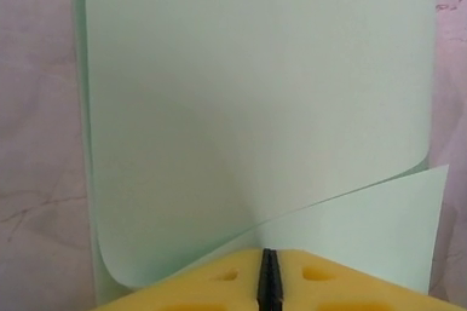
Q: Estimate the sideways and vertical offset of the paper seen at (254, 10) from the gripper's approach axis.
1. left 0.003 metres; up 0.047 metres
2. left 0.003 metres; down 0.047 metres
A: 1
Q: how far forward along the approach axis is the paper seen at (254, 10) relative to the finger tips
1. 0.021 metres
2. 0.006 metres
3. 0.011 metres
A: 1
